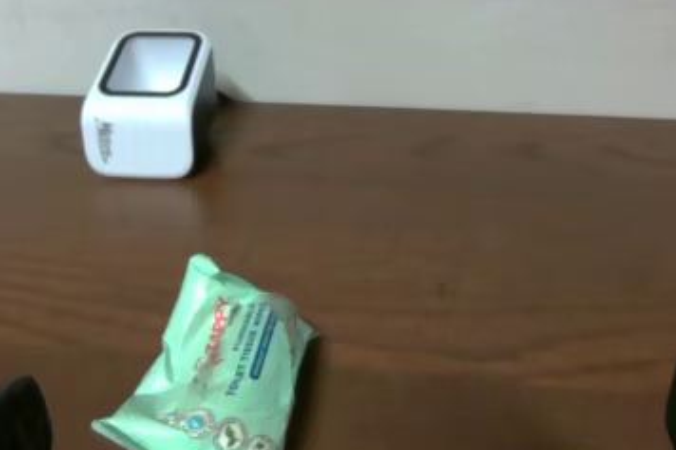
Prompt: how far from the white box-shaped barcode scanner at [152, 95] are the gripper tips right now
Response: approx. 412 mm

Prompt: What move do the gripper fingers need, in their own frame, to reach the packet at [200, 424]?
Response: left: 57 mm, down: 111 mm, forward: 111 mm

